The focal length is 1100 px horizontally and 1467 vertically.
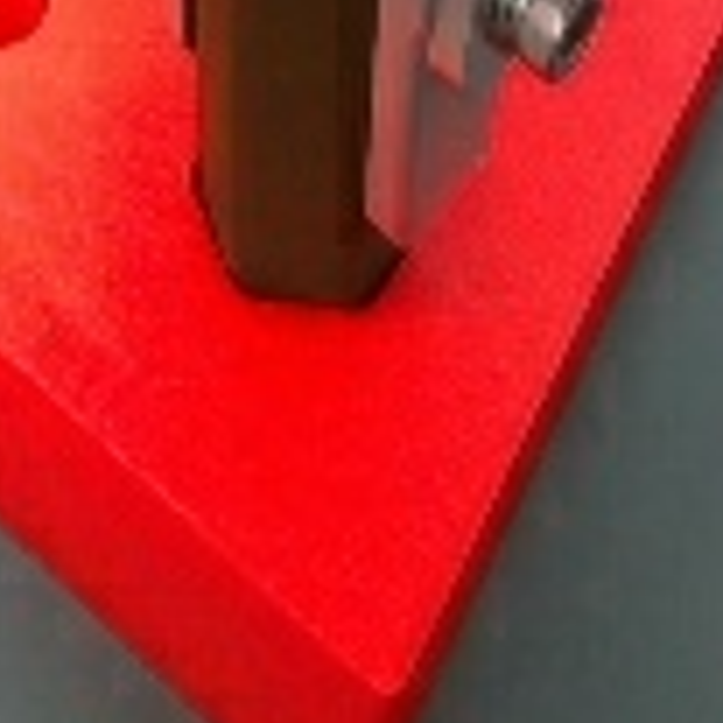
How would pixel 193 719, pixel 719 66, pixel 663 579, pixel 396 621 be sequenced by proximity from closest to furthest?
pixel 396 621
pixel 193 719
pixel 663 579
pixel 719 66

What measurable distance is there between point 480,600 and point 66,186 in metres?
0.09

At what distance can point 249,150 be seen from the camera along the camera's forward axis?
0.14 metres

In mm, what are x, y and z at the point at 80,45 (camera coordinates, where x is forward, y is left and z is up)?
(179, 47, 40)

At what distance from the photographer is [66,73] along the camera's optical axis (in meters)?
0.18

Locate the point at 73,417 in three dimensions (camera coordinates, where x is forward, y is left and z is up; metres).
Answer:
(0.151, 0.040, -0.006)

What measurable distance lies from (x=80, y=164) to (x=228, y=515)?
0.167 feet

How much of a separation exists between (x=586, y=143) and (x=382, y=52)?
64 mm

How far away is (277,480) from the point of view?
0.15 metres

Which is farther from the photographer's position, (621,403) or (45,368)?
(621,403)

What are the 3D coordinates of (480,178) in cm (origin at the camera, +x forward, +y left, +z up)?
(17.8, -1.9, 2.2)

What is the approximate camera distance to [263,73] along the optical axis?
0.448ft

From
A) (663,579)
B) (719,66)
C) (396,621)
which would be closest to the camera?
(396,621)

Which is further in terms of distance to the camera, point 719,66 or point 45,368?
point 719,66

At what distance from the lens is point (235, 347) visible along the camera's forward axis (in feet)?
0.52

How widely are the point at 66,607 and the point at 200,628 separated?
0.129ft

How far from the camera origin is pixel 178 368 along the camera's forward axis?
155mm

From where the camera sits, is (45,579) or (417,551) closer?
(417,551)

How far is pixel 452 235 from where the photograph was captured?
17.2 centimetres

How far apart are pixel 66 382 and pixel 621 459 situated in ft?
0.37

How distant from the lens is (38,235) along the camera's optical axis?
0.531 ft

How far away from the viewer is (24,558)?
19.4 centimetres
